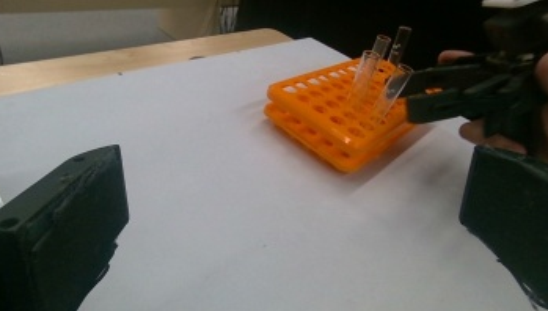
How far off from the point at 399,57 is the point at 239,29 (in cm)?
123.2

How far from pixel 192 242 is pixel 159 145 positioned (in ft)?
0.379

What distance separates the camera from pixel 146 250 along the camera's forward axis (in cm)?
23.6

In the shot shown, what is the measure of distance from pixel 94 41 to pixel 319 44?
5.656ft

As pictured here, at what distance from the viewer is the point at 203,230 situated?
26.1 centimetres

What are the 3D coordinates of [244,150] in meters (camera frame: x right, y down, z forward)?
(-0.031, -0.006, 0.350)

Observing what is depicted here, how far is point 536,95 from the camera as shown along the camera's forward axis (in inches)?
11.13

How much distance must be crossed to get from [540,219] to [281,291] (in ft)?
0.625

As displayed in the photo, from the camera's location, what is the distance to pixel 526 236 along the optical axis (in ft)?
0.255

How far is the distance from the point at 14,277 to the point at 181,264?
189 millimetres

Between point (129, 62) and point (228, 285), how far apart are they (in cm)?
37.4

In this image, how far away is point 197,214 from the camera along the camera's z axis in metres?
0.271

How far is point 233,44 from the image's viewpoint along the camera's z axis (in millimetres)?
607

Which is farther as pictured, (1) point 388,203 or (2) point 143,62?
(2) point 143,62

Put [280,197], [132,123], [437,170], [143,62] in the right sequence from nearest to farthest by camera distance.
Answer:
[280,197] < [132,123] < [437,170] < [143,62]

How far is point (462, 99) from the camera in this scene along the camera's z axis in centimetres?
28.7

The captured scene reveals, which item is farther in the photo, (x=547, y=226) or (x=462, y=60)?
(x=462, y=60)

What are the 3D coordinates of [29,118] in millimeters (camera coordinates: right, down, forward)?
(-231, -35, 308)

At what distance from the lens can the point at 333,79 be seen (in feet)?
1.378

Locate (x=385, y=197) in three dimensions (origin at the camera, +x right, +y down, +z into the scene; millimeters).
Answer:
(111, 42, 348)

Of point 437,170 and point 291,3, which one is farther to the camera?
point 291,3

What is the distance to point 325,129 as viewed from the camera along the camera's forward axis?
335 millimetres

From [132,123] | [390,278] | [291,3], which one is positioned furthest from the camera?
[291,3]
